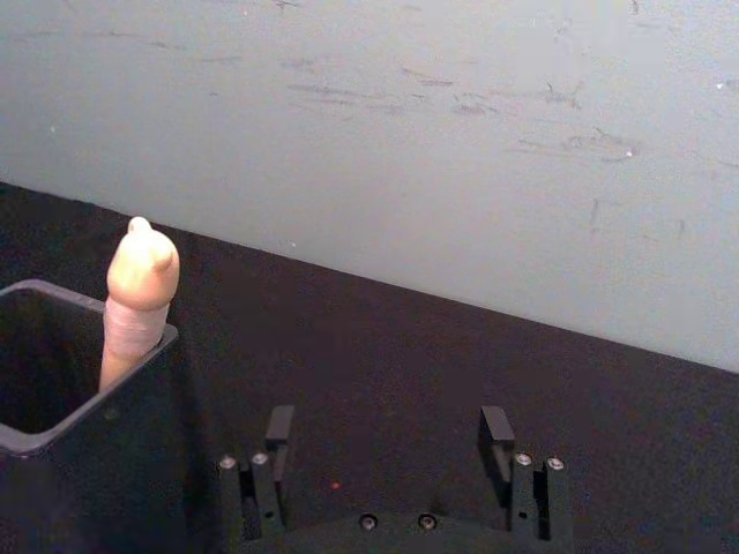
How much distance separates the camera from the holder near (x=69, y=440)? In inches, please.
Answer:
~4.5 inches
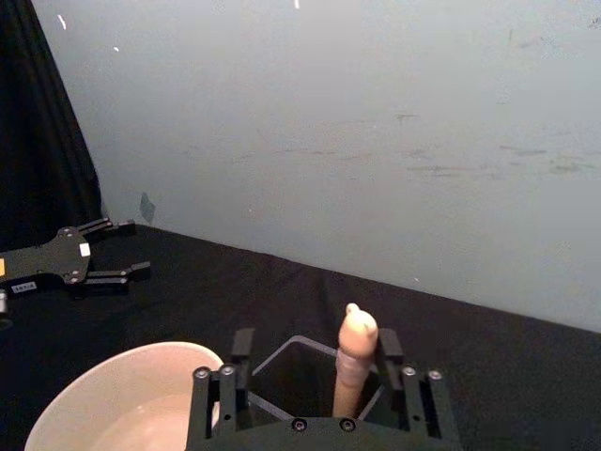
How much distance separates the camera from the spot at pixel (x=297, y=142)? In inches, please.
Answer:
~20.6 inches
